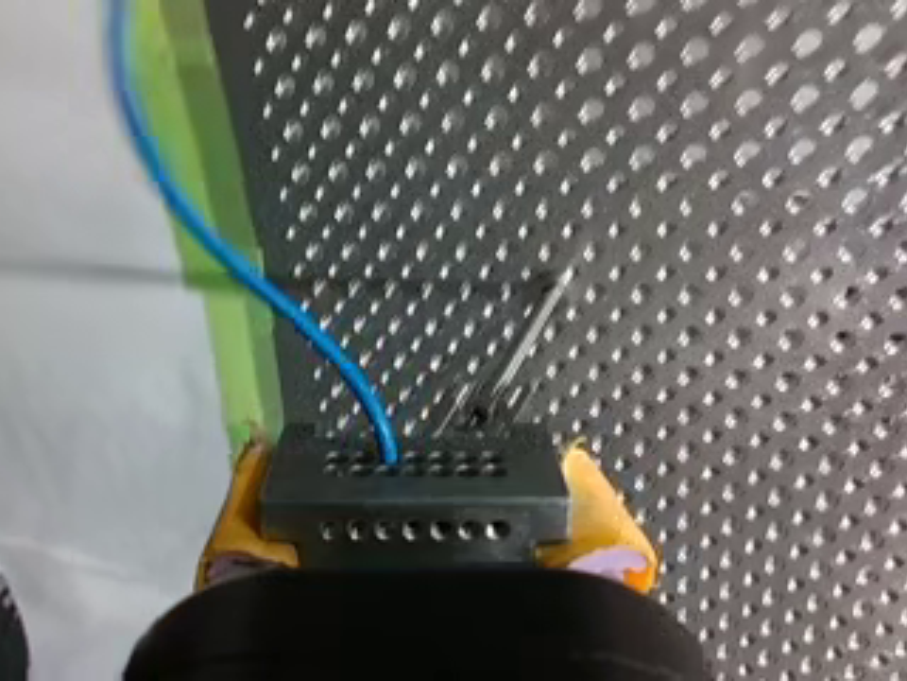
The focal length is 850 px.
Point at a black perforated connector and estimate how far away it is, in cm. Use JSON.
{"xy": [415, 492], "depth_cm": 11.2}
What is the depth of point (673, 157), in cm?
34.9
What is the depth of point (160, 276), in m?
0.475
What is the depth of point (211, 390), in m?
0.500
